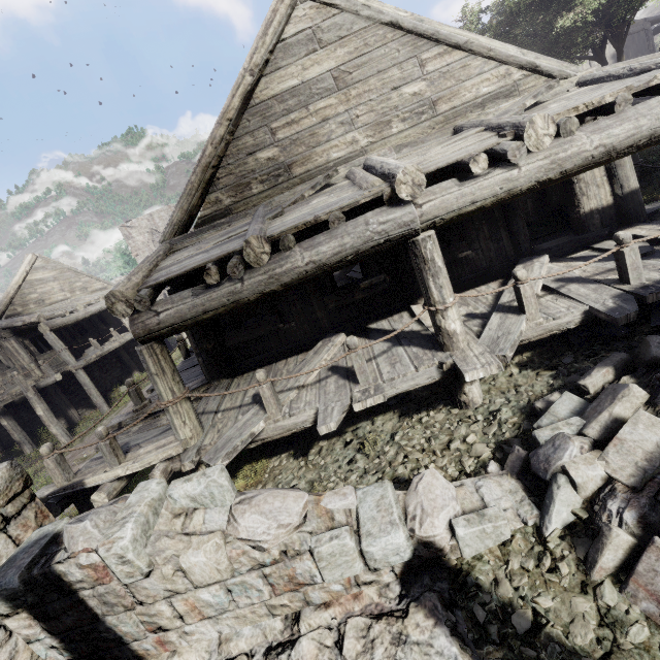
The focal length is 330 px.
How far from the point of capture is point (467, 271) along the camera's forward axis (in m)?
7.05

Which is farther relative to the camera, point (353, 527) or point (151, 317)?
point (151, 317)

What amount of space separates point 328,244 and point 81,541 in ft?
13.9

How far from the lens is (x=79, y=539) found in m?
3.14

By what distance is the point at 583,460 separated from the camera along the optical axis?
3.24 metres

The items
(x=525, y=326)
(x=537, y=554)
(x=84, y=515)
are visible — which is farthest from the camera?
(x=525, y=326)

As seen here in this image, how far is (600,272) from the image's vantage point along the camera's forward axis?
5547mm

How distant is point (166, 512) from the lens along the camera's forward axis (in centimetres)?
353

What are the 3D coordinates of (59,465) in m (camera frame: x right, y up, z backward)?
(-4.65, -2.33, -5.67)

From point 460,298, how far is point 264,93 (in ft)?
17.9

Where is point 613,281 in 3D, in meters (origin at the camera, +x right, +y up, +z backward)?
(4.43, 0.77, -5.16)

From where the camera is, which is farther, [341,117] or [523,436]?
[341,117]

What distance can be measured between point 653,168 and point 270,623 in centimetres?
1253

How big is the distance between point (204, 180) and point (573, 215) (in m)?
7.56

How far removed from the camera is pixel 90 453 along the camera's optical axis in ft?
38.2

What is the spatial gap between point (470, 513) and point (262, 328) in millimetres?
5109

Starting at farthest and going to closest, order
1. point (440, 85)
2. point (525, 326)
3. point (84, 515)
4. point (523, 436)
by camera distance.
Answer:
point (440, 85) > point (525, 326) > point (523, 436) > point (84, 515)

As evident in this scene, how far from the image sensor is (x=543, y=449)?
3.57m

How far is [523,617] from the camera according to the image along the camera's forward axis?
9.11 ft

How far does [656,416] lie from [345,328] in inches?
194

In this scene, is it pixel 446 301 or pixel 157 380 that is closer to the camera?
pixel 446 301

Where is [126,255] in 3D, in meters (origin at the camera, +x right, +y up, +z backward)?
(-24.92, 9.15, -40.38)

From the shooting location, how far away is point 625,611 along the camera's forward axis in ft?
8.24
